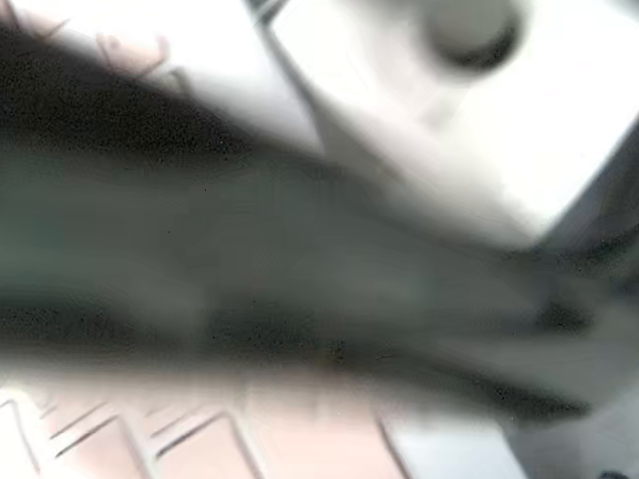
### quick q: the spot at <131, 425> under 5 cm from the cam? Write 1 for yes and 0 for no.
0

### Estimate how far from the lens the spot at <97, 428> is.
It's 11.9 cm away.

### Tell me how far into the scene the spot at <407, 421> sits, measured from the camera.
About 11.1 cm from the camera.

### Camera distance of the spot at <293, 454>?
Depth: 11.4 cm.

